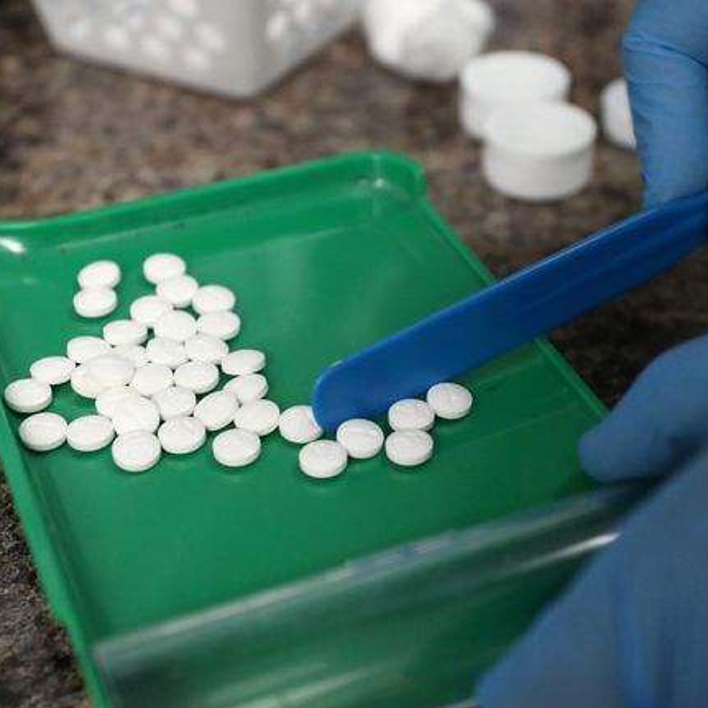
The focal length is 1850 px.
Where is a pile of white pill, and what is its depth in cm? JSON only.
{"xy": [194, 385], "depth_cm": 46.5}
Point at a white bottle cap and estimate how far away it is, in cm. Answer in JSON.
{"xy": [539, 151], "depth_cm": 54.3}
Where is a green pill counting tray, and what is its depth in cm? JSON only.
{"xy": [275, 547], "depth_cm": 42.8}
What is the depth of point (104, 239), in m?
0.51
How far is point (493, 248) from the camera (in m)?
0.54
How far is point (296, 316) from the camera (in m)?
0.49
